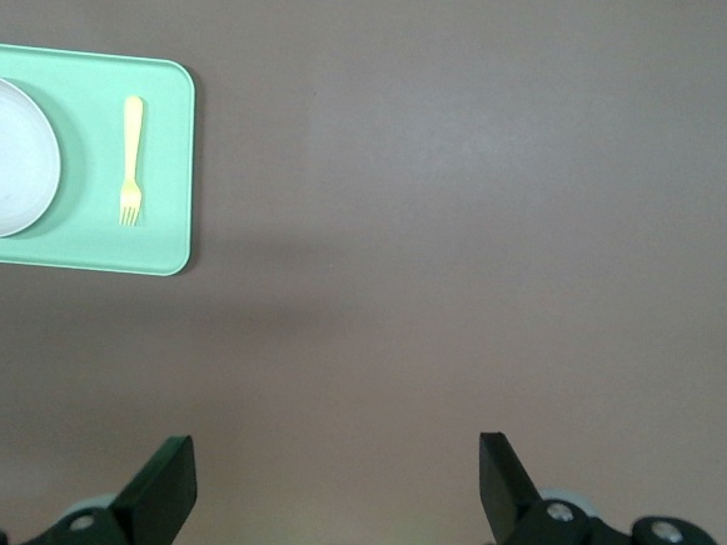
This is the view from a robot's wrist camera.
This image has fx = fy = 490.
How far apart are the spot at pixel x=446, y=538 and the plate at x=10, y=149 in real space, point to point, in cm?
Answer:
roughly 78.6 centimeters
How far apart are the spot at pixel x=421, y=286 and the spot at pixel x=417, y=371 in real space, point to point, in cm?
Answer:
roughly 11.8 centimeters
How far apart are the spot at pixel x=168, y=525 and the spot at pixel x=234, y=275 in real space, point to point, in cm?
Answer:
roughly 52.1 centimeters
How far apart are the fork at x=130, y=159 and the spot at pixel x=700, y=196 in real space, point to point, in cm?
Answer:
roughly 72.8 centimeters
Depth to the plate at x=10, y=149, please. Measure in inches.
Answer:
roughly 23.7 inches
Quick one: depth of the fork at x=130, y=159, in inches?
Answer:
roughly 23.8 inches
